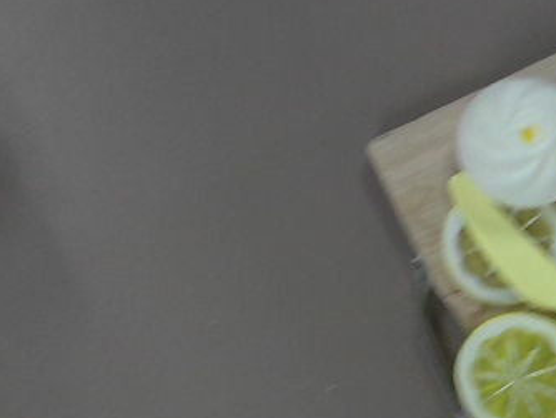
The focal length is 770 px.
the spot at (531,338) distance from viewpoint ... 0.319 m.
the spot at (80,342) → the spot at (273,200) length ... 0.125 m.
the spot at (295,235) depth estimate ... 0.384 m.
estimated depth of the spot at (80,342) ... 0.407 m.
